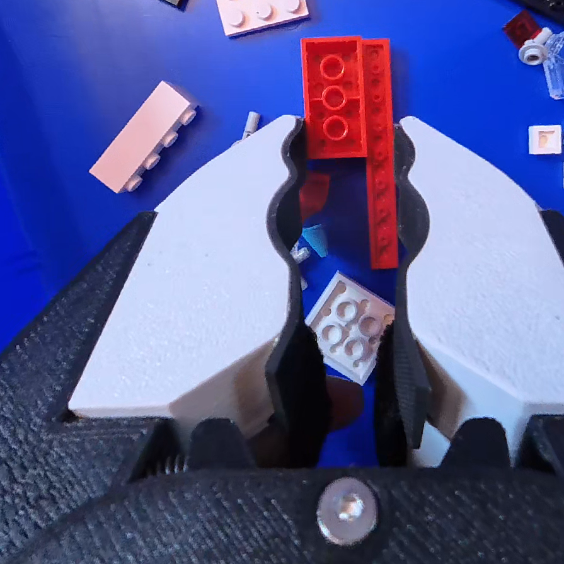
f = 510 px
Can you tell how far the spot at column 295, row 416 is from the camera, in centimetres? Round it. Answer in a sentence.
The depth at the spot at column 295, row 416 is 16 centimetres.

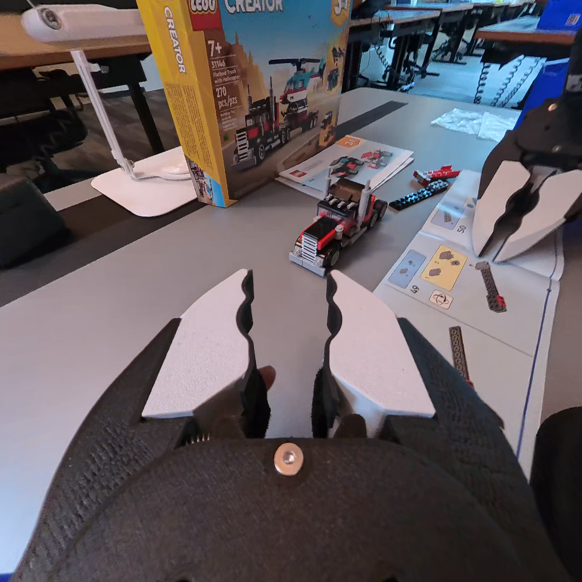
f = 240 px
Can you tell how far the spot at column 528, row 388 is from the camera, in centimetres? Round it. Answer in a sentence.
The depth at the spot at column 528, row 388 is 16 centimetres.

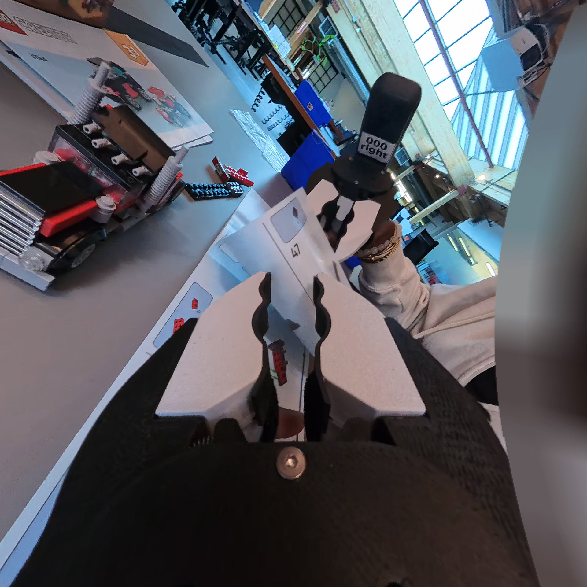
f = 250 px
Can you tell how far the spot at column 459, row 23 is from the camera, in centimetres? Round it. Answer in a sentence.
The depth at the spot at column 459, row 23 is 447 centimetres.

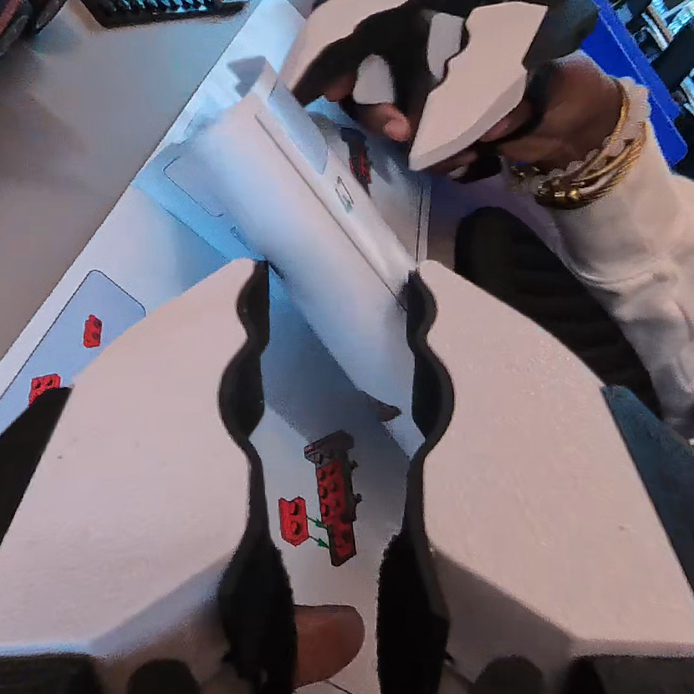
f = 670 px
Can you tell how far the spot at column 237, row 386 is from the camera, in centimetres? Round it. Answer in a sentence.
The depth at the spot at column 237, row 386 is 10 centimetres.

